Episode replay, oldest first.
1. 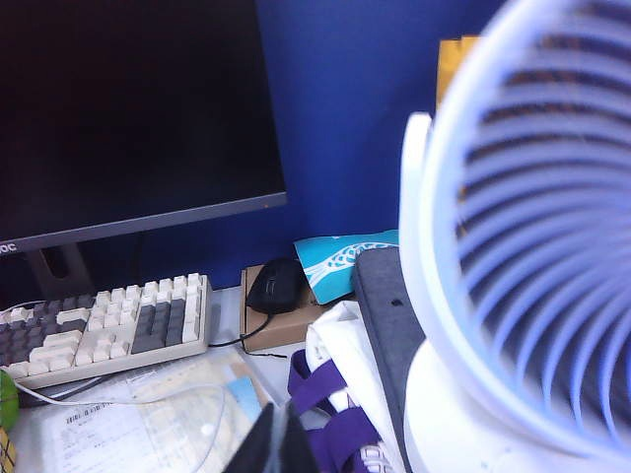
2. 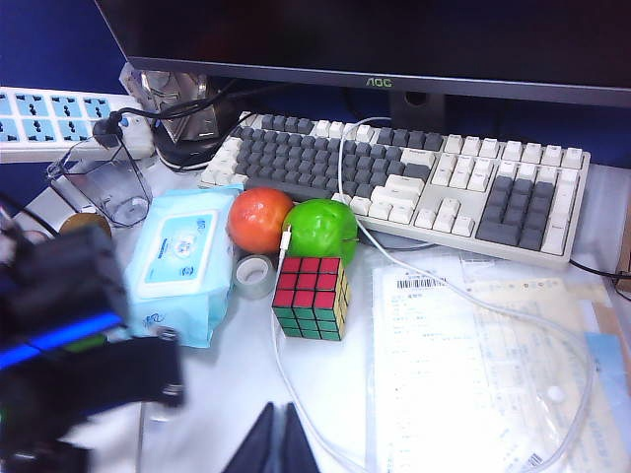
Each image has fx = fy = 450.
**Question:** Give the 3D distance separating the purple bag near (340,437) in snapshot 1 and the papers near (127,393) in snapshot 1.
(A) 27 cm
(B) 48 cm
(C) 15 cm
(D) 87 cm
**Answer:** A

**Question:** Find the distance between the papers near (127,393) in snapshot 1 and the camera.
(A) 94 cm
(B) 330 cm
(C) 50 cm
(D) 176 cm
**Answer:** C

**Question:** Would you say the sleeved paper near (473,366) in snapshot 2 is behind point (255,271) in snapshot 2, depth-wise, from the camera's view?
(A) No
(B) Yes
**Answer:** A

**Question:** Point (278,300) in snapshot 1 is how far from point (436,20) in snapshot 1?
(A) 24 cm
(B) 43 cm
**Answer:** B

